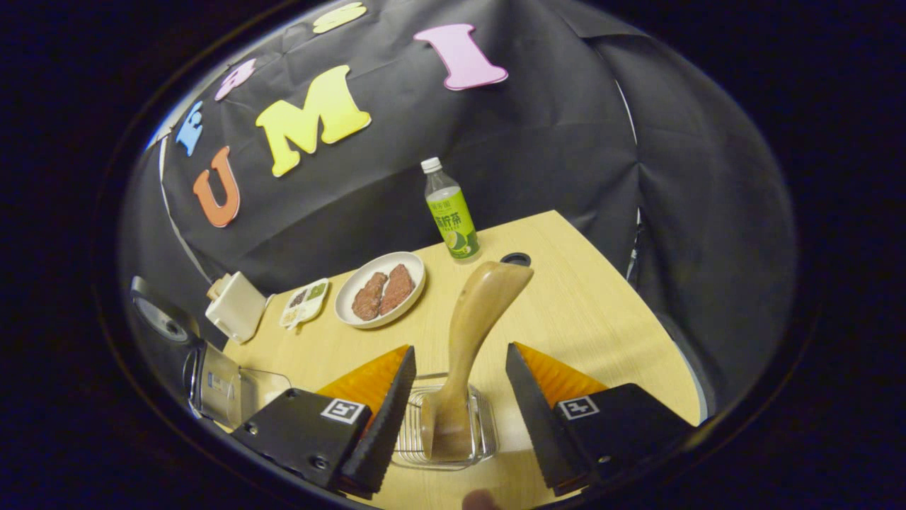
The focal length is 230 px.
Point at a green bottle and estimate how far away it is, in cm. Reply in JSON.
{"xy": [444, 199], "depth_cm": 34.4}
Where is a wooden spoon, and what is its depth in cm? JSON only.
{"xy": [448, 409], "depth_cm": 11.0}
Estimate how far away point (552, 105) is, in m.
0.424
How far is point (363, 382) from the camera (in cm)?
9.1
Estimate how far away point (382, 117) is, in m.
0.445
